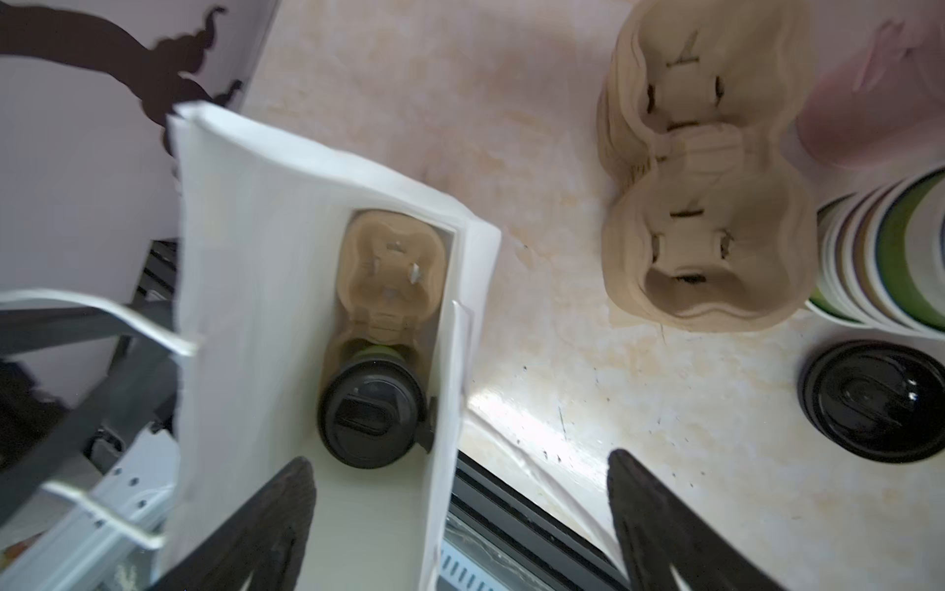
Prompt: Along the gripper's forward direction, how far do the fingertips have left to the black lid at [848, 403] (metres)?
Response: 0.151 metres

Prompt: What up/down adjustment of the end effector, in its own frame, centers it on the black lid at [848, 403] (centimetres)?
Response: down: 12.4 centimetres

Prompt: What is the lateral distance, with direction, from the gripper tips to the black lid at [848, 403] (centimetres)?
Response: right: 33.0 centimetres

